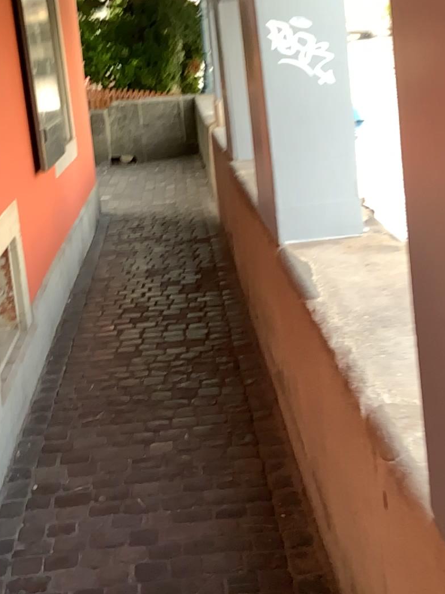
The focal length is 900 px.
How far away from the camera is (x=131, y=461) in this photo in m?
3.19

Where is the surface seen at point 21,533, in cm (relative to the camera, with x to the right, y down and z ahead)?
(-61, 71, 279)

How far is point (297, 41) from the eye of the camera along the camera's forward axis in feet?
9.24

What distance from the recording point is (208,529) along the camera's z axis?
275cm

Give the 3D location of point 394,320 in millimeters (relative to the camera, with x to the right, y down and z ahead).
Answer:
(400, 54, 2133)

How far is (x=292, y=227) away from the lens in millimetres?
3018

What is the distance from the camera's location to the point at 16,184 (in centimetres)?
403

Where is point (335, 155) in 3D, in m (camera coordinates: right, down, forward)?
(0.37, -0.46, 2.93)

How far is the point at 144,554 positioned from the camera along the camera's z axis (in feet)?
8.64

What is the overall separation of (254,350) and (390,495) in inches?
92.5

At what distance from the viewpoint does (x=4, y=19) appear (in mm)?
3978

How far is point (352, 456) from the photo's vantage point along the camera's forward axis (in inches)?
75.3

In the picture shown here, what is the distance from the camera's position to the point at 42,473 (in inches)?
124

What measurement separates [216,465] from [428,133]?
2.21 metres
